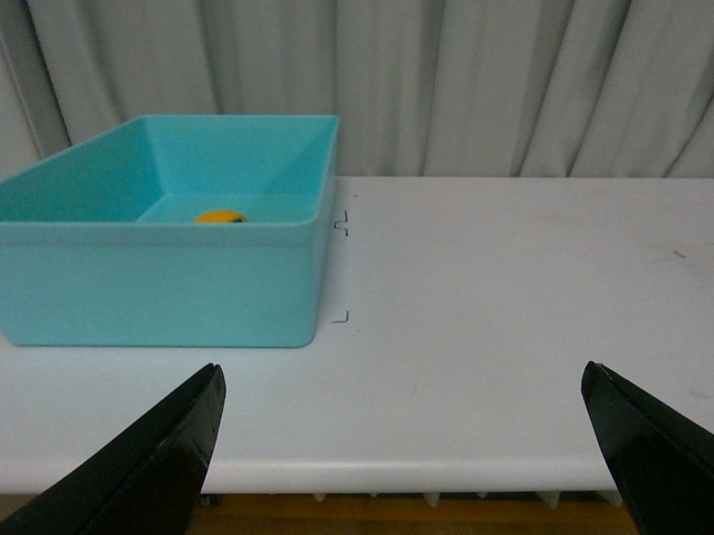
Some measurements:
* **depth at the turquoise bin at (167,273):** 30 centimeters.
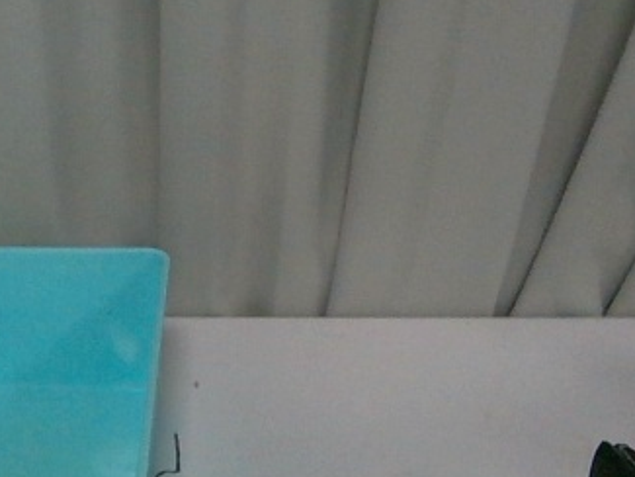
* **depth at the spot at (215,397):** 51 centimeters.
